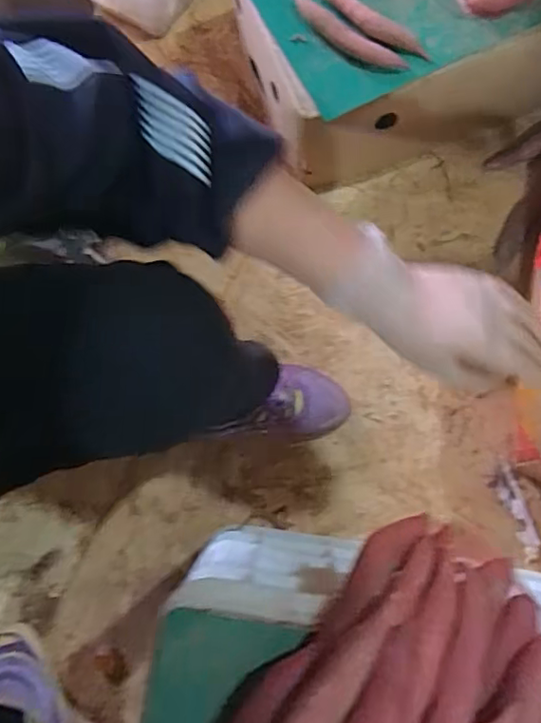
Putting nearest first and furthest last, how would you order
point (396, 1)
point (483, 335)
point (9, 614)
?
point (483, 335) < point (396, 1) < point (9, 614)

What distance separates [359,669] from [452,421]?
0.41 metres

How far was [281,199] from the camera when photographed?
36.6 cm

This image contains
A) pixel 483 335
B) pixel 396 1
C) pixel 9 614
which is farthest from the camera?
pixel 9 614

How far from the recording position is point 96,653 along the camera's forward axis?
0.74 m

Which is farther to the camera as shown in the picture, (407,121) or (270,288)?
(270,288)

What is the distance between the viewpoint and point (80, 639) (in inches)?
29.50

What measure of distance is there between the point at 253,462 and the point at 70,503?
0.23m

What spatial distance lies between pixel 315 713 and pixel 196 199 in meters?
0.32

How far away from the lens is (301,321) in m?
0.79

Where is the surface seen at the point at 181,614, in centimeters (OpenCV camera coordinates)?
(-6.5, 17.4, 48.5)

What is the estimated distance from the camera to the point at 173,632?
0.49 meters

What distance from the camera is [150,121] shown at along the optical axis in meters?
0.29

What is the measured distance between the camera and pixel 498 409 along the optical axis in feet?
2.43

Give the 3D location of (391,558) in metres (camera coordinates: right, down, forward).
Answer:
(0.092, 0.135, 0.474)

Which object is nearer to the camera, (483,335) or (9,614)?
(483,335)

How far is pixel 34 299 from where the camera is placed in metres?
0.35

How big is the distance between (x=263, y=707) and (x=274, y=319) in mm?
447

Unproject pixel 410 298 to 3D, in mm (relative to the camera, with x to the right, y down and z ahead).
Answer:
(99, -49, 391)

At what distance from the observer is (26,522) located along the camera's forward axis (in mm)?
759

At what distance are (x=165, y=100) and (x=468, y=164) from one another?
639mm

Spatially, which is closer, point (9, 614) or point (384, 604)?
point (384, 604)

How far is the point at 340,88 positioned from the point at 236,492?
0.52 metres
